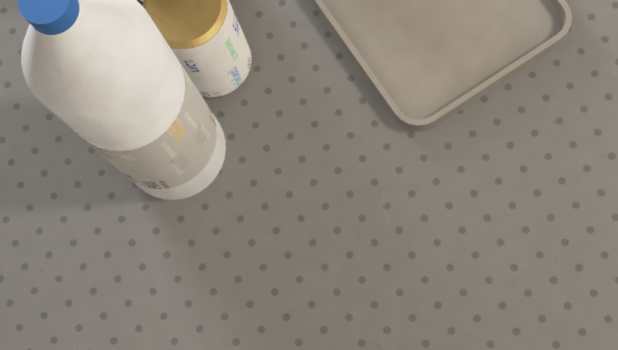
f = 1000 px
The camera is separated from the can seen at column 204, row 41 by 29.3 inches.
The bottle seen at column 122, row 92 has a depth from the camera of 24.0 inches.
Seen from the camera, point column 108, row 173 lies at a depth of 33.6 inches.
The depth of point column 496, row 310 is 31.1 inches.
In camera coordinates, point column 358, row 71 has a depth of 33.5 inches.
